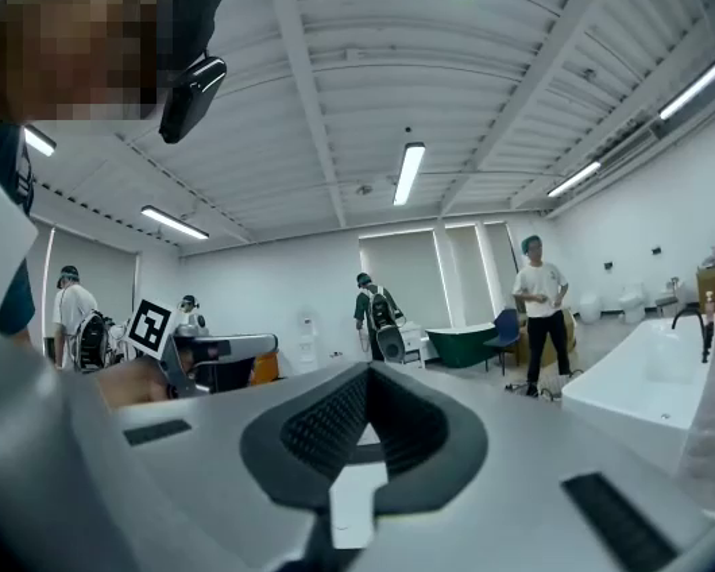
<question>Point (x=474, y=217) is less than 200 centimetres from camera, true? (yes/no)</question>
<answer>no</answer>
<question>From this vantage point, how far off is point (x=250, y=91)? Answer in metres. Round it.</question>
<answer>It's roughly 1.04 metres from the lens.</answer>
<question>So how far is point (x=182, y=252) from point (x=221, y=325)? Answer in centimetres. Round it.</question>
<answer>Best guess: 195 centimetres.</answer>
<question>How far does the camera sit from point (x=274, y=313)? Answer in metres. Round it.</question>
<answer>About 3.69 metres.</answer>
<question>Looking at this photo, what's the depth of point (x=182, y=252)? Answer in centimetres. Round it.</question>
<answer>That's 380 centimetres.</answer>
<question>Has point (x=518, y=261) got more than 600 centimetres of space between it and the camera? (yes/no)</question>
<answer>no</answer>
